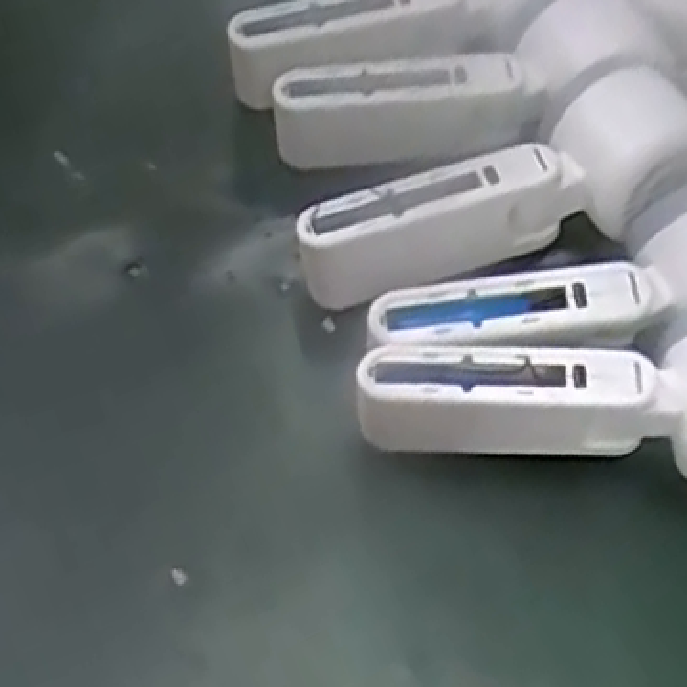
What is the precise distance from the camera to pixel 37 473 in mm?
406

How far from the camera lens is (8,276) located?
1.478 feet

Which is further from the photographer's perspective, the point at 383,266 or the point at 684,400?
the point at 383,266

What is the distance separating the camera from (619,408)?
38.8cm

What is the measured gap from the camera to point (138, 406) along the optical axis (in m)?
0.414

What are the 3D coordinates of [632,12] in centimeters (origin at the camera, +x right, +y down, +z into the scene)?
(12.0, -13.7, 47.5)

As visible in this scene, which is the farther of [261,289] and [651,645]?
[261,289]

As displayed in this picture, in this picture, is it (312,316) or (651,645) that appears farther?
(312,316)

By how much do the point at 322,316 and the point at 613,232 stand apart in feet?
0.386

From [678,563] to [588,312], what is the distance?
0.312 feet

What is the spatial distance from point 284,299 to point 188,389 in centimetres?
5.3

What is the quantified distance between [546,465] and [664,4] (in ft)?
0.671

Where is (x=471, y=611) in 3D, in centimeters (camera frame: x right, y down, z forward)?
(4.4, 9.2, 38.9)

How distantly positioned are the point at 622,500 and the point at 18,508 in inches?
8.44

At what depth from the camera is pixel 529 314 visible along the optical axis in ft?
1.316

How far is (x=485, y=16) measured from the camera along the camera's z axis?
1.604ft

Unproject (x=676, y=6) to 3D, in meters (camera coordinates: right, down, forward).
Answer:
(0.139, -0.141, 0.477)

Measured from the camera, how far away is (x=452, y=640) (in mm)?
383

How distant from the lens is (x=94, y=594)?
1.296ft

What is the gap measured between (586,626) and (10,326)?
232 millimetres

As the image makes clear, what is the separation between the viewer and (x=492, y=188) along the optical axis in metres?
0.425
